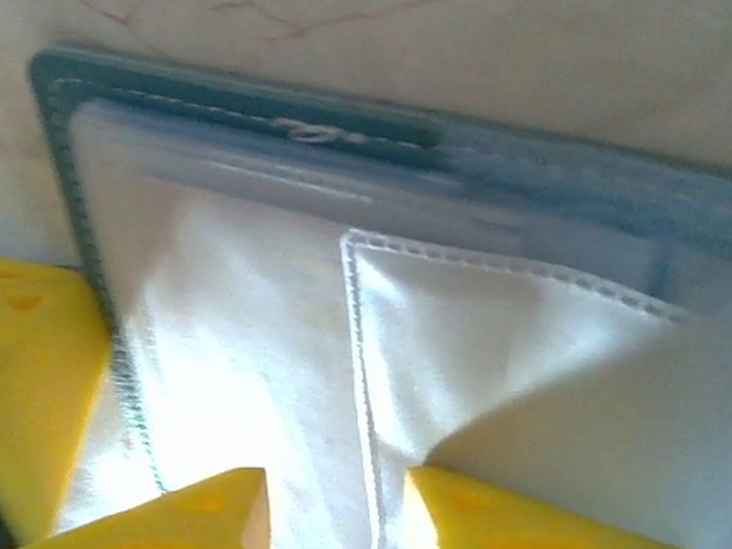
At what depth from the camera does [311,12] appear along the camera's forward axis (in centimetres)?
6.9

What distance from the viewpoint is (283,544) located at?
0.435 feet

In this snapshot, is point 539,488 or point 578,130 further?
point 539,488

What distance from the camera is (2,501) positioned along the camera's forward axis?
8.7 cm

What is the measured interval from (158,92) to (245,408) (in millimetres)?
54

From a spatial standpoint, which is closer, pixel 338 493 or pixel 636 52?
pixel 636 52

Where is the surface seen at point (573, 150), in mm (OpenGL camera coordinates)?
(20, 12, -66)

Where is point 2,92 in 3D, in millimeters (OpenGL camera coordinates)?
(-55, 28, -95)

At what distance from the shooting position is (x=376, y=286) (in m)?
0.08

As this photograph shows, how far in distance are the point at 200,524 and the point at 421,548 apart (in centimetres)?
2.7

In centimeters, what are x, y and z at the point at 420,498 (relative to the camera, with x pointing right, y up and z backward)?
(0.7, -2.7, -8.1)

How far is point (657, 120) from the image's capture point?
6.2cm

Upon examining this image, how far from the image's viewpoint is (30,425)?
91 millimetres

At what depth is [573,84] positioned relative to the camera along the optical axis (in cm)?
6.3

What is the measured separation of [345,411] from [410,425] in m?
0.01

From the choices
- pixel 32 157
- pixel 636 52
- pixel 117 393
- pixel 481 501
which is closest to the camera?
pixel 636 52

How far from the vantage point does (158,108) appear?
0.276ft

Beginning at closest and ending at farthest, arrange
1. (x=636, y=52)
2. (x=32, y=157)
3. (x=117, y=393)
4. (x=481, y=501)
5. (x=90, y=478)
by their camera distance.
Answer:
(x=636, y=52) → (x=481, y=501) → (x=32, y=157) → (x=117, y=393) → (x=90, y=478)

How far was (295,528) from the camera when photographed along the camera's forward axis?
126 mm

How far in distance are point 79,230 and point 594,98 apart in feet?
0.26

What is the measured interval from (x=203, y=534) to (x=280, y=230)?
0.04m
